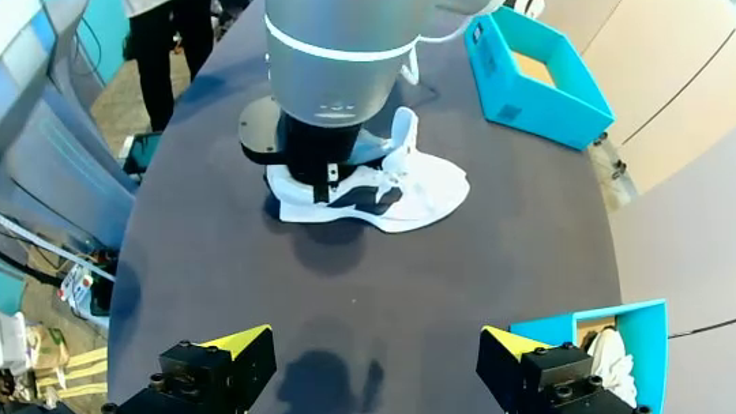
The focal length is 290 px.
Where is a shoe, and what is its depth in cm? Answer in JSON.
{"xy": [402, 195], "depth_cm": 37.8}
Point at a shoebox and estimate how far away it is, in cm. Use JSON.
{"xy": [536, 83], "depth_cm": 42.5}
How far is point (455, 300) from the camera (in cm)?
40.1
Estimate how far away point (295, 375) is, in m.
0.330
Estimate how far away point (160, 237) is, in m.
0.357
